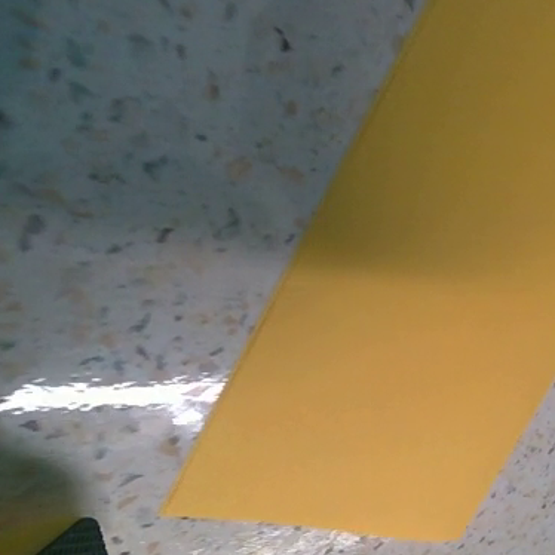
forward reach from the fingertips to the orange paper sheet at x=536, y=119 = 56 mm
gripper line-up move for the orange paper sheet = right: 36 mm; up: 59 mm
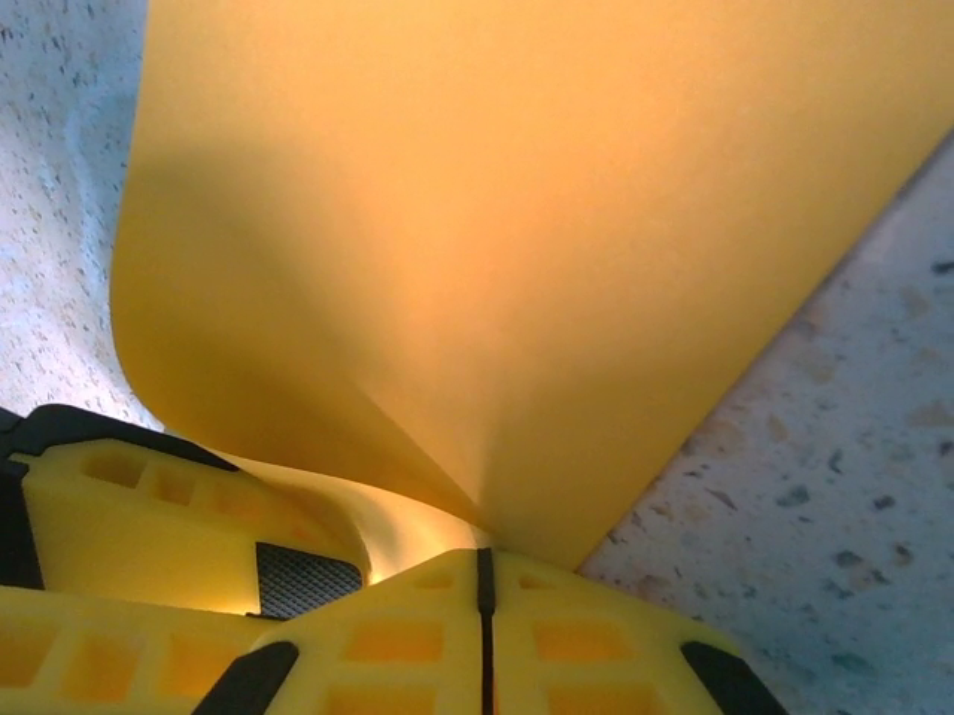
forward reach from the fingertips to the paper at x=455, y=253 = 6 mm
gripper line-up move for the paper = left: 4 mm; up: 52 mm
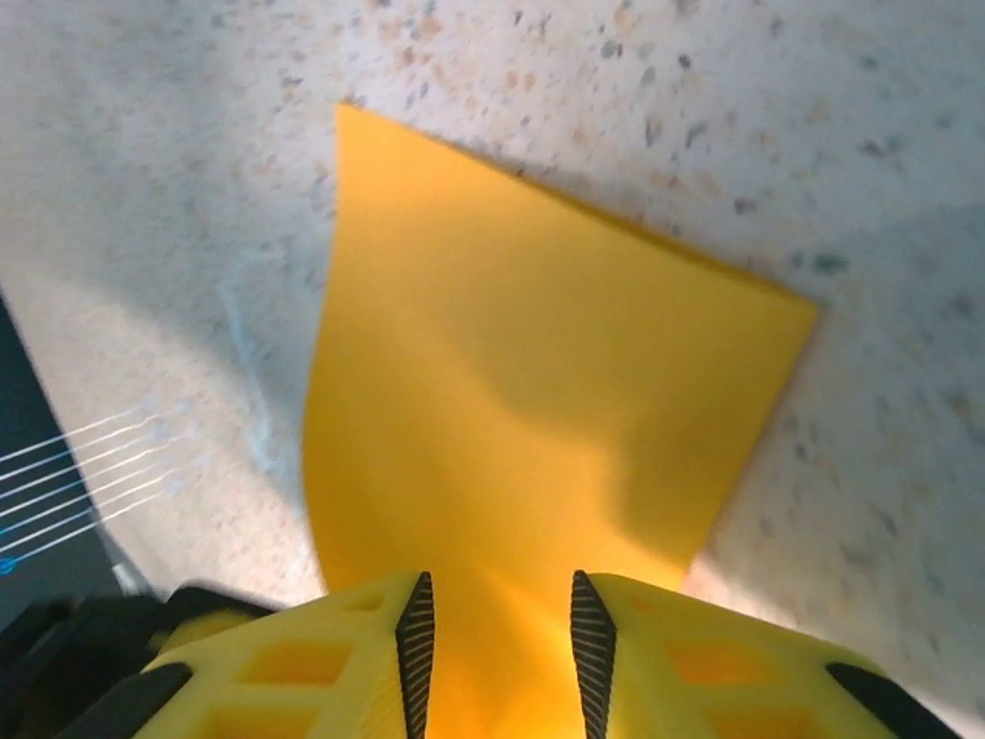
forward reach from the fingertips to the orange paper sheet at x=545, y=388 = 25 mm
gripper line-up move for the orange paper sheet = right: 7 mm; up: 24 mm
